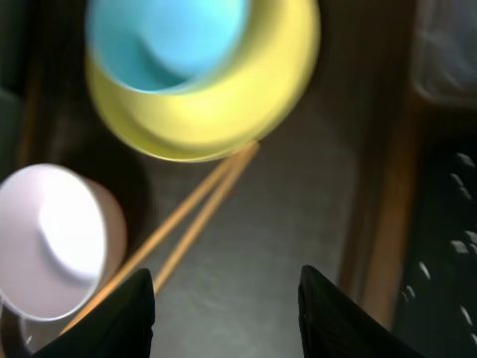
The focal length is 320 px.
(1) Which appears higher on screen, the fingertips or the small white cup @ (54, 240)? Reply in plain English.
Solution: In the picture, the small white cup @ (54, 240) appears higher than the fingertips.
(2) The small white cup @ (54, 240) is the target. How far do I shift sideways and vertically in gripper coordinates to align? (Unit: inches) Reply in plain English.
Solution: To line the gripper up with the small white cup @ (54, 240) in its own frame, it should move 6.1 in to the left and 4.1 in down.
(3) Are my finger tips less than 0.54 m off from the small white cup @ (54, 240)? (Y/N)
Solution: Y
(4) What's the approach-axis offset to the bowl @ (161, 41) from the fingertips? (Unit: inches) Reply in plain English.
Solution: The approach depth from the fingertips to the bowl @ (161, 41) is about 8.8 in.
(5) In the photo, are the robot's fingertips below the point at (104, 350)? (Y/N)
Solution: N.
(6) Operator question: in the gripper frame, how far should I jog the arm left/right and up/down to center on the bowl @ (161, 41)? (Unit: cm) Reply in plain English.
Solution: In the end effector's frame, pointing the fingers straight at the bowl @ (161, 41) calls for a shift of 5.1 cm to the left and 6.3 cm up.
